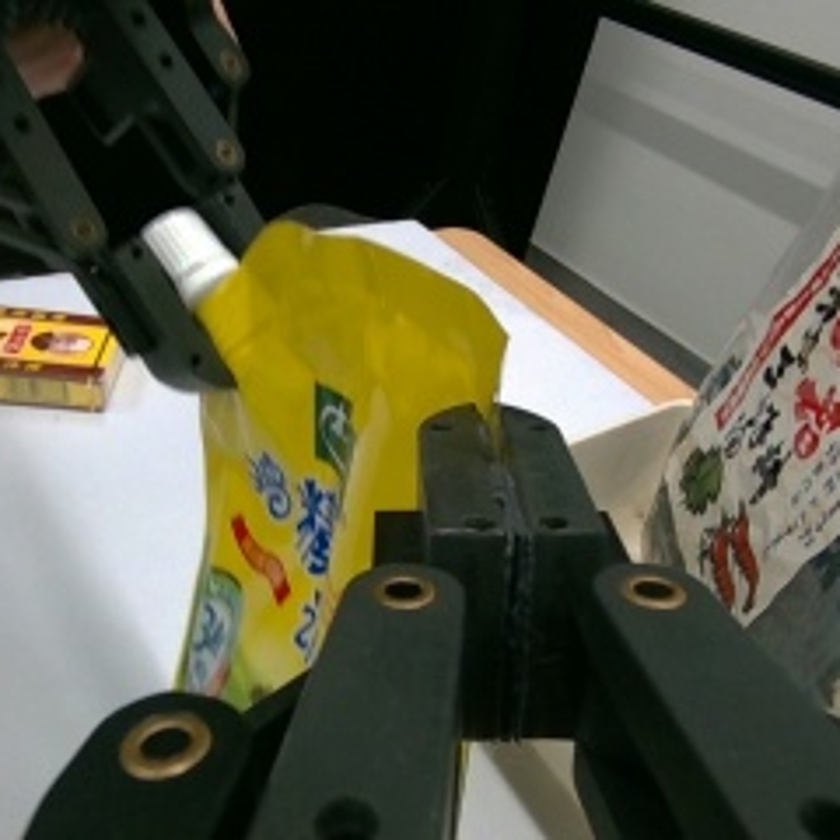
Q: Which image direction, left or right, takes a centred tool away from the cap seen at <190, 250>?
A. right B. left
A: A. right
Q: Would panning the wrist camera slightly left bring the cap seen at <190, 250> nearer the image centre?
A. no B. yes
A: B. yes
